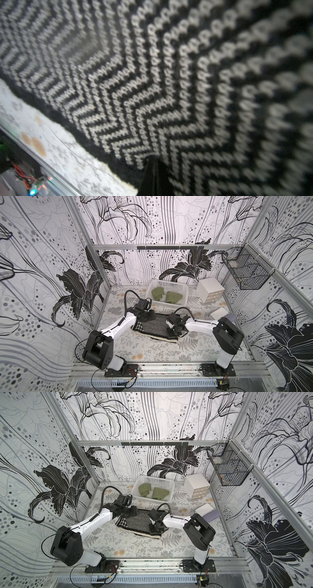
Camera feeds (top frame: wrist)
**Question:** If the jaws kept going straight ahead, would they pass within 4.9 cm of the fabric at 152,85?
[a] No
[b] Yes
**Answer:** a

